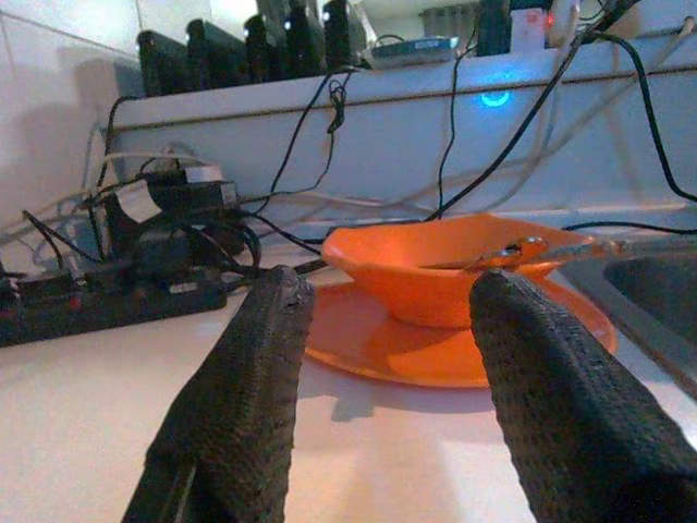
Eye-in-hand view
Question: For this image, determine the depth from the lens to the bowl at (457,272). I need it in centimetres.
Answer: 24.2 centimeters

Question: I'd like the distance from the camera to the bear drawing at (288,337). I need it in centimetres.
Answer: Not visible

